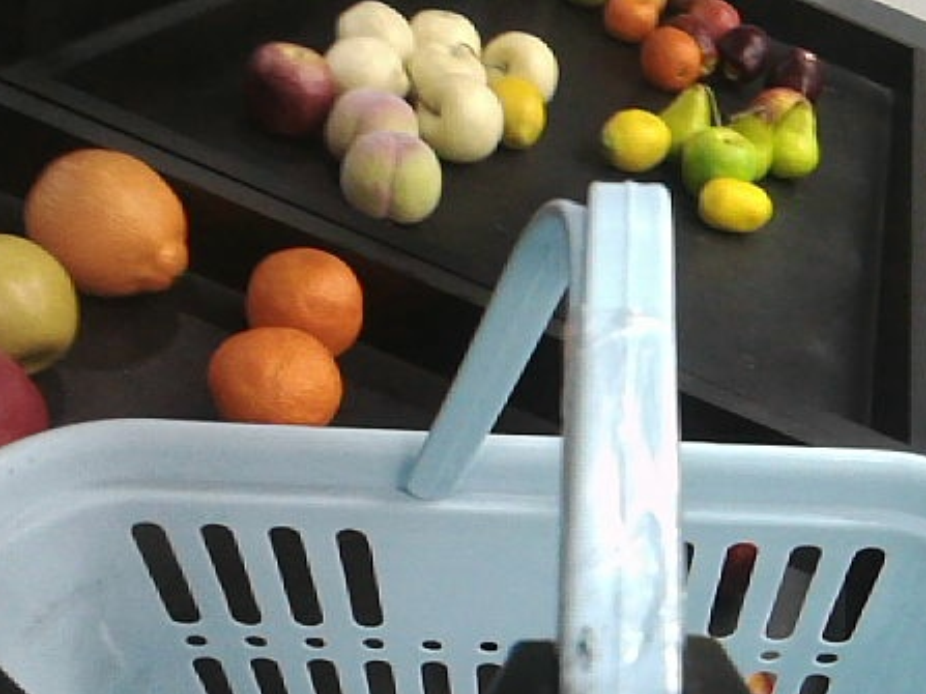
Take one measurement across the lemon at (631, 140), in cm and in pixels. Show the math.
Real span ~ 7.1 cm
Opposite edges: (601, 140), (670, 140)
Span in the image = 670 - 601 = 69 px
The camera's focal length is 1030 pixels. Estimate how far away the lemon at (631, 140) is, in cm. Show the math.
Depth = focal length * real span / span in the image = 1030 * 7.1 / 69 = 106.0 cm
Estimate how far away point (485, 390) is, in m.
0.20
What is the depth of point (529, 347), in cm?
19.6
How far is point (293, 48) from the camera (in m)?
0.92
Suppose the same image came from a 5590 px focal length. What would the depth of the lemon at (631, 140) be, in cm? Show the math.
Depth = focal length * real span / span in the image = 5590 * 7.1 / 69 = 575.2 cm
